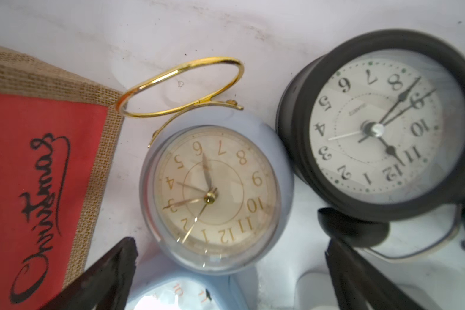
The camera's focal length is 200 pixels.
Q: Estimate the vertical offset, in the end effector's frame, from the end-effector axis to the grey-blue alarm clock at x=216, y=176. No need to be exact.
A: Up: 1 in.
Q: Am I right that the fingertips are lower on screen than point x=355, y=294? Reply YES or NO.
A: NO.
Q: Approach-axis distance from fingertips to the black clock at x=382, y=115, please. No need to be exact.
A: About 1 in.
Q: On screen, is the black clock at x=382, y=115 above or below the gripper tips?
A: Above.
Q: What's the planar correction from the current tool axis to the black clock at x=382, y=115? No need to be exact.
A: Right: 3 in, up: 2 in.
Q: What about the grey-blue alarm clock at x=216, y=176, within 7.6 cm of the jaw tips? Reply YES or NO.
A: YES.
